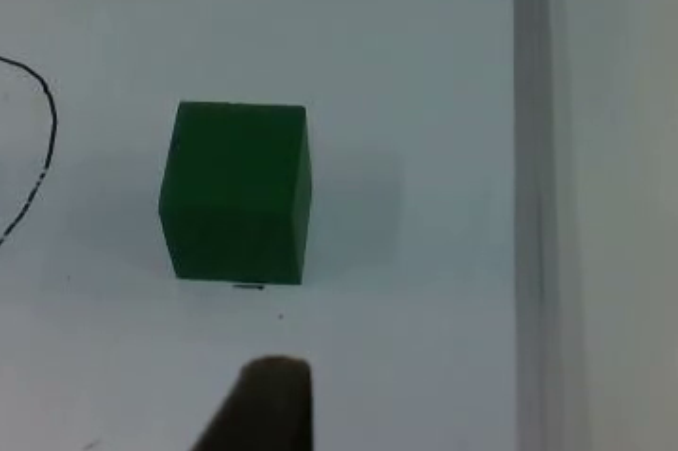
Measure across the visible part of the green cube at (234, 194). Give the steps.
Actual size ≈ 6.7 cm
Edge pixels: (231, 282), (238, 105)
Apparent size = √((238 - 231)² + (282 - 105)²) = 177 px
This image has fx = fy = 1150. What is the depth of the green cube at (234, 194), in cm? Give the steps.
Depth = focal length · actual size / apparent size = 1150 · 6.7 / 177 = 43.5 cm
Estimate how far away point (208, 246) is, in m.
0.414
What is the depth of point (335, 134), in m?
0.481
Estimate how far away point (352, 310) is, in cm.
42.5
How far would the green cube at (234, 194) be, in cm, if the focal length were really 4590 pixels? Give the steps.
Depth = focal length · actual size / apparent size = 4590 · 6.7 / 177 = 173.7 cm
